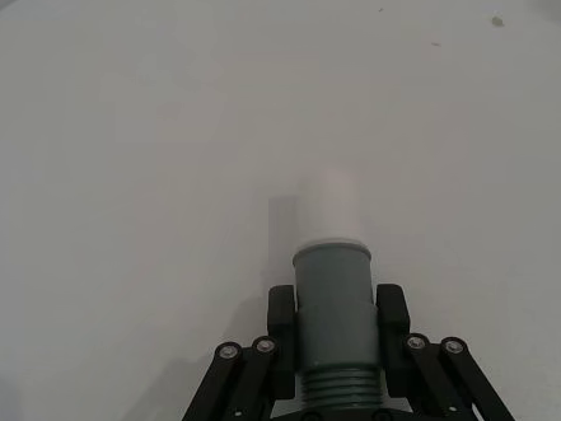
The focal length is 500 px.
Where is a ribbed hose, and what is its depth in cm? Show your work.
Pixel: (349, 387)
Opposite edges: (303, 387), (379, 387)
Apparent size = 379 - 303 = 76 px
Actual size: about 2.2 cm
Distance = focal length * actual size / apparent size = 500 * 2.2 / 76 = 14.5 cm
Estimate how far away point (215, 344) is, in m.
0.18
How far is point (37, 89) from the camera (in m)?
0.24
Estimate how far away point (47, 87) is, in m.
0.24
